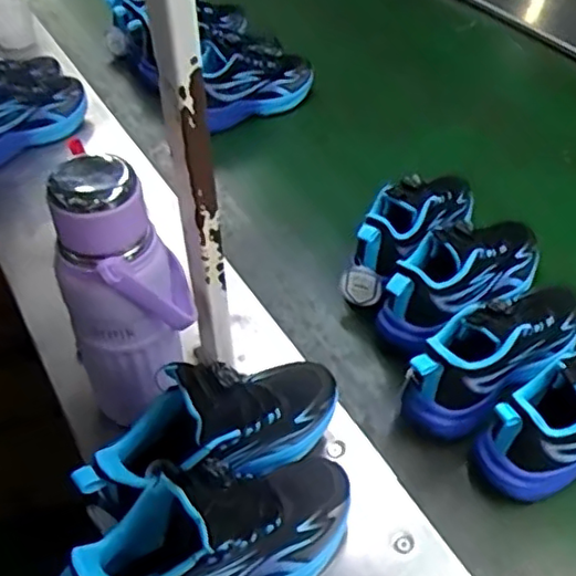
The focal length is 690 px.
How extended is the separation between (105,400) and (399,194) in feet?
1.25

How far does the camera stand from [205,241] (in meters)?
0.56

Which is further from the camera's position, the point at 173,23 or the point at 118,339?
the point at 118,339

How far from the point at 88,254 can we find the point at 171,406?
137mm

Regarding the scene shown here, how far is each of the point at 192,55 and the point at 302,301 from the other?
44.7 centimetres

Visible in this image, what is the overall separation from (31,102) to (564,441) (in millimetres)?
856

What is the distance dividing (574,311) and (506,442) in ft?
0.66

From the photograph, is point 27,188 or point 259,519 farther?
point 27,188

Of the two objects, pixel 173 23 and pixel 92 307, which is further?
pixel 92 307

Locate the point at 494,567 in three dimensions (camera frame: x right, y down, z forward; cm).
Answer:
(17.7, 23.9, 57.0)

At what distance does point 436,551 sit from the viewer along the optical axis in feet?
3.31

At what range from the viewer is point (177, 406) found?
21.93 inches

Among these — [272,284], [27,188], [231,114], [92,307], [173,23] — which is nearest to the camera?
[173,23]

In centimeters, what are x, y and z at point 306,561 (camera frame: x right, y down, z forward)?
(1.5, 21.5, 53.0)

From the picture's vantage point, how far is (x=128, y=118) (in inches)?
44.90

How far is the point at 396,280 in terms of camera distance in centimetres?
67.6

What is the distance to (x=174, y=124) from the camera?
19.44 inches

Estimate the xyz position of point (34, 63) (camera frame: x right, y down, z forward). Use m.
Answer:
(-0.403, -0.356, 1.125)

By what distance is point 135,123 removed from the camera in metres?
1.15

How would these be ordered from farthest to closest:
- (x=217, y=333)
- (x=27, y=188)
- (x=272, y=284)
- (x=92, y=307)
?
(x=27, y=188)
(x=272, y=284)
(x=217, y=333)
(x=92, y=307)

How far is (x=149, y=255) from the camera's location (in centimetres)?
54.6

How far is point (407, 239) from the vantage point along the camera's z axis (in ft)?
2.50

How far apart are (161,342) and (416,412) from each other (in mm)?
244
